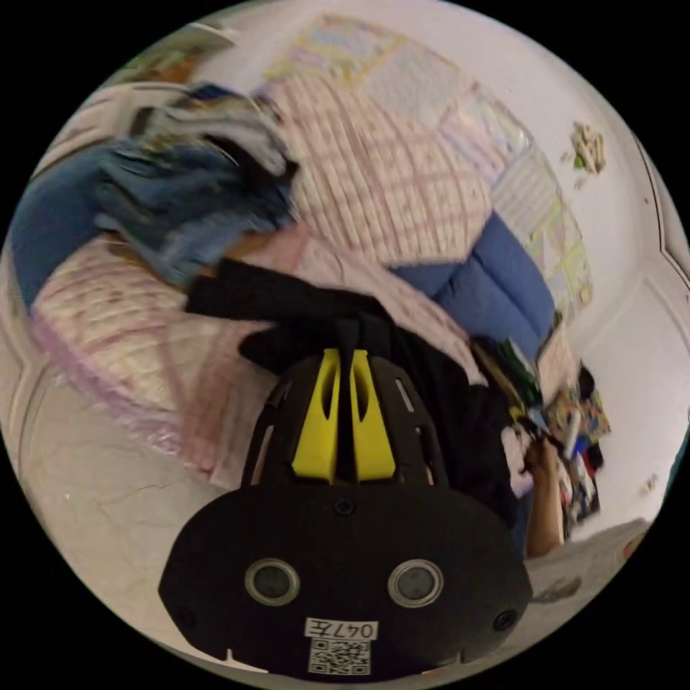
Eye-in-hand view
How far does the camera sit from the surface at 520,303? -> 926 mm
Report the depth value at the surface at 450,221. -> 648 mm
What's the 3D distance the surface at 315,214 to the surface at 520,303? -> 1197 mm
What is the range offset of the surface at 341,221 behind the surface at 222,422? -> 389 mm
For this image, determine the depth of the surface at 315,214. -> 595 mm
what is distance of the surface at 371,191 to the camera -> 564 mm
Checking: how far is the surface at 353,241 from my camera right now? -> 663 mm
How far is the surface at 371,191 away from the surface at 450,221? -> 336 mm
